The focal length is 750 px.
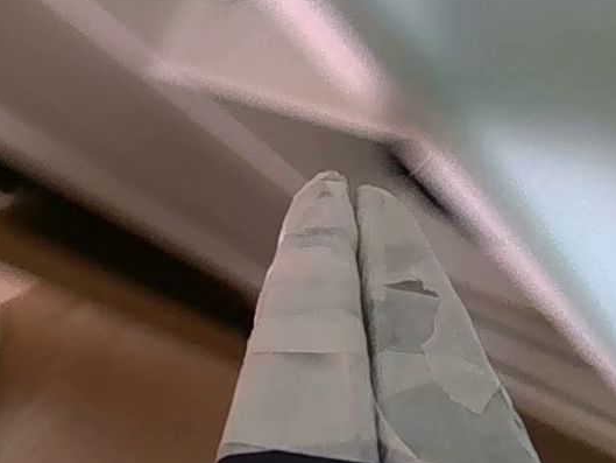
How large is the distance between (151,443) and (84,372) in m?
0.220

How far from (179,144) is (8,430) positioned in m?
0.898

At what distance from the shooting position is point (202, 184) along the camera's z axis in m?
0.785

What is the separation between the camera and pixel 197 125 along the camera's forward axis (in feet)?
2.470

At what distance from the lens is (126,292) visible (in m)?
0.897

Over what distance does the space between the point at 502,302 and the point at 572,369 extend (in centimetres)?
11.6

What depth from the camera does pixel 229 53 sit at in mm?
624

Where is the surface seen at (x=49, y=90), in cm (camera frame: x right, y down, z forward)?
(-21.9, -12.0, 62.4)

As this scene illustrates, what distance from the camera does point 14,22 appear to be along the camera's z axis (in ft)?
1.910

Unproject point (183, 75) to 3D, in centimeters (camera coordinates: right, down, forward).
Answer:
(-10.9, -13.7, 65.1)

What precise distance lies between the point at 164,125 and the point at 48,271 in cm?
21.2

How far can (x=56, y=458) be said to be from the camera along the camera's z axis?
4.237 feet

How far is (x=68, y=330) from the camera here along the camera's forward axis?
4.545 feet

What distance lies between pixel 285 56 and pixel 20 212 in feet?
1.234

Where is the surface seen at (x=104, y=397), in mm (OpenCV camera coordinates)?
(-356, 286, 1282)

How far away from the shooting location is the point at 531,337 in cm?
89.4

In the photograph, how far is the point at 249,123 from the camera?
2.555 ft
